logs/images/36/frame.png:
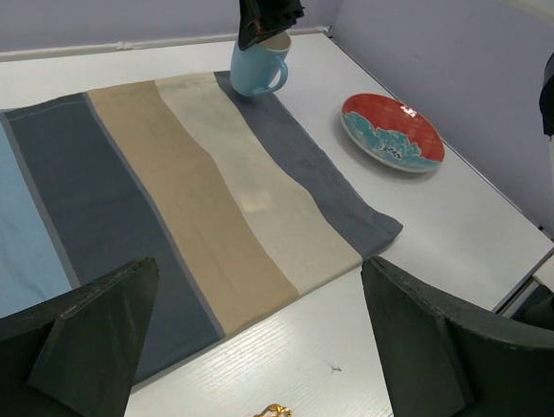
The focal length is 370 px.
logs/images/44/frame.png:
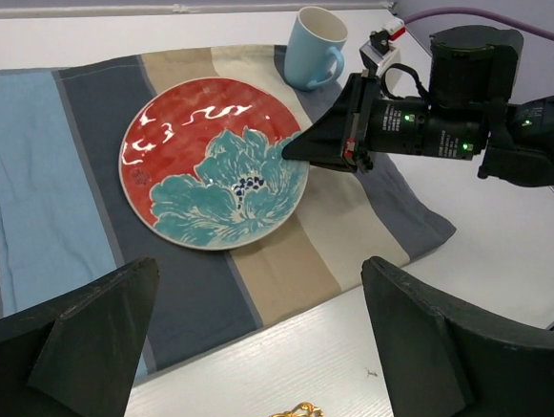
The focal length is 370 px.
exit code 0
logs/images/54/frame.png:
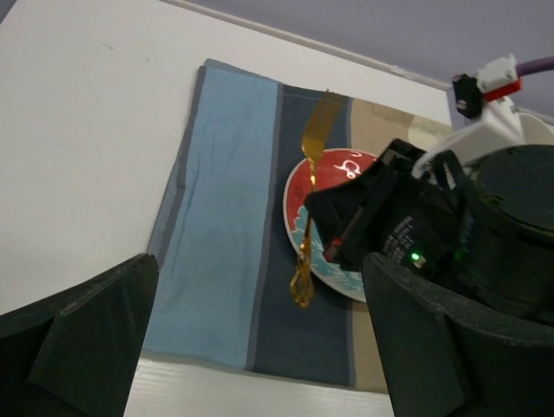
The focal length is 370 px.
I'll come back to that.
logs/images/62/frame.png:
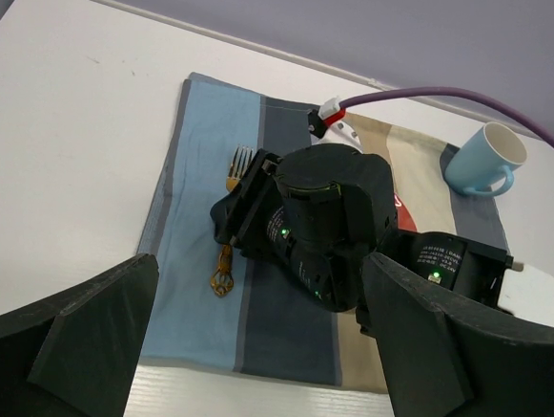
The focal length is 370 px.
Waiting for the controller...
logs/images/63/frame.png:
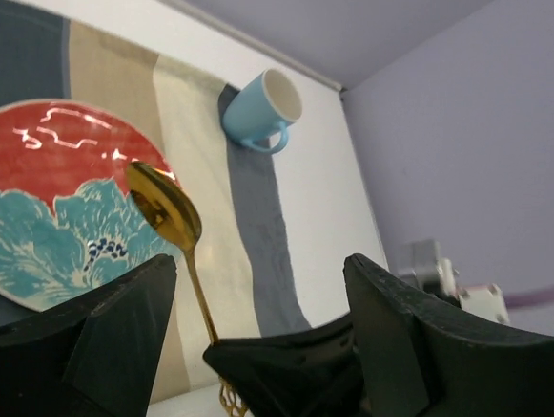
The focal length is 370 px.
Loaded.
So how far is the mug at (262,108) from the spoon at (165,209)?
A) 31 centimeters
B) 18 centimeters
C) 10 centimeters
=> A
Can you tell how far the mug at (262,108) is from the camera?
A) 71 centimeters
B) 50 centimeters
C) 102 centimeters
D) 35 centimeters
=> B
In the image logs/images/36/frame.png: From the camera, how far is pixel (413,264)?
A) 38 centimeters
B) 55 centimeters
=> B
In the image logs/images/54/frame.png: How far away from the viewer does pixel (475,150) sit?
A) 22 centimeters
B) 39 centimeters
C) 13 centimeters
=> A
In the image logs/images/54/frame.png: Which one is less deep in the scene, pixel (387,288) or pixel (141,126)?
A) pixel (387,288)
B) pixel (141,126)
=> A
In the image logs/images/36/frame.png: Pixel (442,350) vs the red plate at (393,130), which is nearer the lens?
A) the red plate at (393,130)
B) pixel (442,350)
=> B
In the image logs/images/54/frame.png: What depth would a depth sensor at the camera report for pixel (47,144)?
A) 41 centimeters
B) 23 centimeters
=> A
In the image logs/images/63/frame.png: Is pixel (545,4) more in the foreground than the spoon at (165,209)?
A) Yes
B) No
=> B
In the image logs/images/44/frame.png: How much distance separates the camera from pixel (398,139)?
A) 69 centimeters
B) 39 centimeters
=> B
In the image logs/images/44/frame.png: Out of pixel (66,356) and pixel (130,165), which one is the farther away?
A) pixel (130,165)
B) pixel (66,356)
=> A
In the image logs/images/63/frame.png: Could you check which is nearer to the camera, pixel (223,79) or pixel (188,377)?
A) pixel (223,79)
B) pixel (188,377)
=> B
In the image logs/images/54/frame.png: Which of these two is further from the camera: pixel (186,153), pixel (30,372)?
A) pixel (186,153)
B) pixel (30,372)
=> A
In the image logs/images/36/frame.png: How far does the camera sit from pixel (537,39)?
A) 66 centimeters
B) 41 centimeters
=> A
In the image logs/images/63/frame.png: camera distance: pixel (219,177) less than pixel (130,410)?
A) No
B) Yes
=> A
